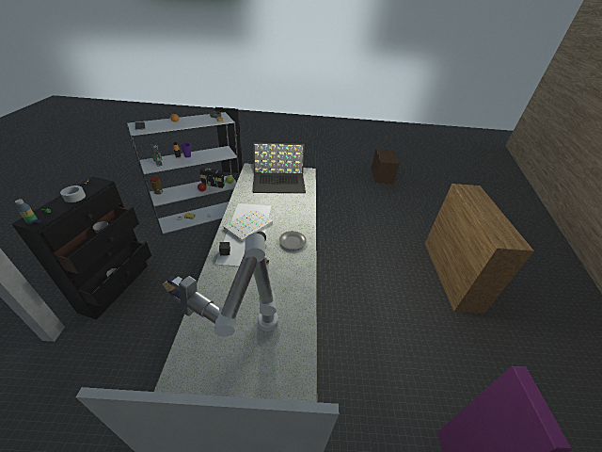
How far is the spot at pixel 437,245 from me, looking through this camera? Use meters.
2.60 m
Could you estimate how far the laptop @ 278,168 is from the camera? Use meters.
2.05 m
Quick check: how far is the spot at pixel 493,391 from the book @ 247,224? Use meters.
1.36 m
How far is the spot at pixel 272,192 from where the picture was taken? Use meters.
1.89 m
